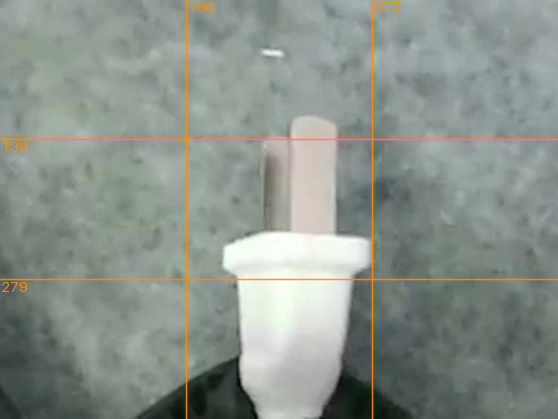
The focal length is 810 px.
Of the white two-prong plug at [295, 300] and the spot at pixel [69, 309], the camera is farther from the spot at pixel [69, 309].
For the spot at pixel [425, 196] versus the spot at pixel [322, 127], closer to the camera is the spot at pixel [322, 127].
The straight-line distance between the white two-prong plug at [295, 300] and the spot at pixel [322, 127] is 1 inch.
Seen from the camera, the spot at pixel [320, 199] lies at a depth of 5 inches.
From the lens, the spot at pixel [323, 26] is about 6 inches away.
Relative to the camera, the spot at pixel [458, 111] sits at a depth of 6 inches.
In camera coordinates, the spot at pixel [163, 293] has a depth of 6 inches.
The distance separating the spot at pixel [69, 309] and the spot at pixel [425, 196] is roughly 3 inches.
